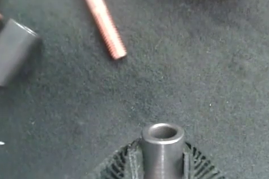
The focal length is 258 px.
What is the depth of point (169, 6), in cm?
16.7
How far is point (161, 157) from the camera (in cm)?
11.1
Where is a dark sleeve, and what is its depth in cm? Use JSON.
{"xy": [162, 168], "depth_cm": 11.3}
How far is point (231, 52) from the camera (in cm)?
17.2
